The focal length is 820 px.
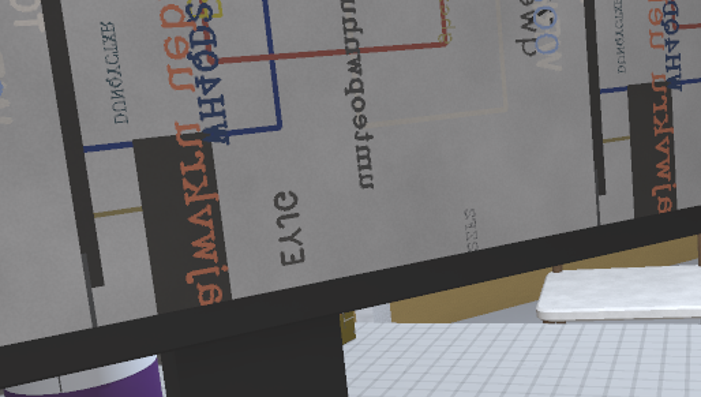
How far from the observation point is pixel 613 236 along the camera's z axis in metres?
0.31

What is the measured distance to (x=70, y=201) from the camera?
0.23 meters

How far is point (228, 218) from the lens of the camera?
243mm

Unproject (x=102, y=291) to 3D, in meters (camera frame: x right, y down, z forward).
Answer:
(-0.069, 0.026, 0.230)

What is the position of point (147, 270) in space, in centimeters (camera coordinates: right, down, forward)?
(-5.8, 2.1, 23.5)

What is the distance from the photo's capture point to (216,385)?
0.837 ft

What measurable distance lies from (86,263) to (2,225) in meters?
0.02

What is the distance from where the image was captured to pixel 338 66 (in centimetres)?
25.5

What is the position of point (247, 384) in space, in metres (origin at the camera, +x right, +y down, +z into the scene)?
(-0.033, 0.059, 0.259)

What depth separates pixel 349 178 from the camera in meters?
0.26

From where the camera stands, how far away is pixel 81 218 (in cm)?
22.6

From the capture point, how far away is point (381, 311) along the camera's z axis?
195.4 centimetres

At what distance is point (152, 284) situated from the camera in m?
0.23

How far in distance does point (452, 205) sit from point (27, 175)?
0.433 feet
